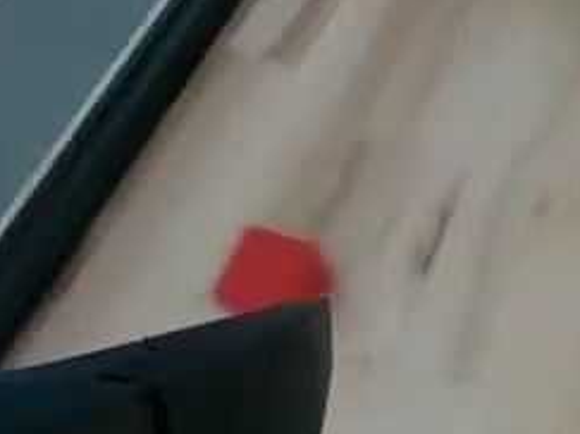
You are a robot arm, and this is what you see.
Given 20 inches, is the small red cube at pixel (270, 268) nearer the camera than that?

Yes

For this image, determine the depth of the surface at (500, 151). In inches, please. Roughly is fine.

Around 12 inches

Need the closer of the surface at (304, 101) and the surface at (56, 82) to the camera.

The surface at (304, 101)

